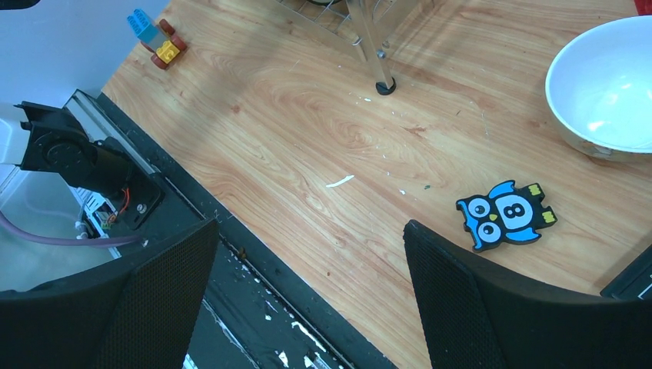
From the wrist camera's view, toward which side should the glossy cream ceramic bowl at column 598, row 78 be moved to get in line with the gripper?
left

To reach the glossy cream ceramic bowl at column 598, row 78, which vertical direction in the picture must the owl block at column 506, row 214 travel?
up

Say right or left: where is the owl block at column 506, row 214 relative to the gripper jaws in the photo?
right

